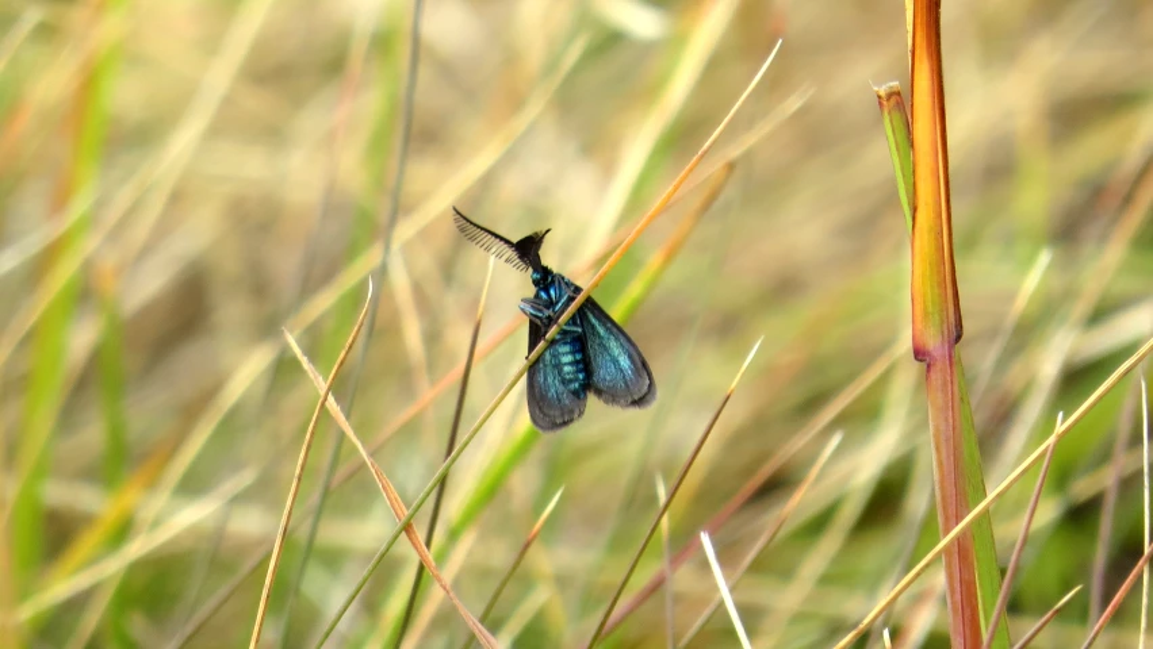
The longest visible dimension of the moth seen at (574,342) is 20mm.
